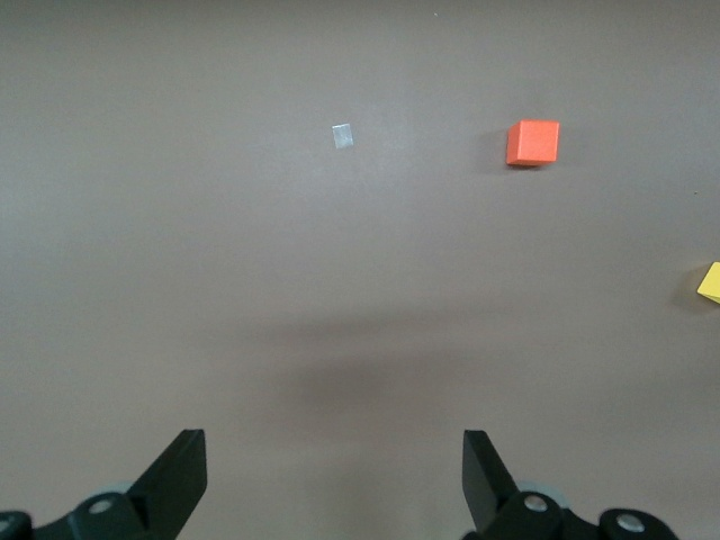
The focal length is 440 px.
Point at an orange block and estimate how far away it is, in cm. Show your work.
Position in the image: (531, 137)
Opposite edges: (507, 142), (557, 142)
Span in the image = 557 − 507 = 50 px
True span ≈ 5.9 cm
Distance from the camera = focal length × true span ÷ span in the image = 440 × 5.9 ÷ 50 = 51.9 cm
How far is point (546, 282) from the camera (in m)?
0.61
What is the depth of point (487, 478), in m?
0.12
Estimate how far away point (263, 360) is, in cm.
63.1
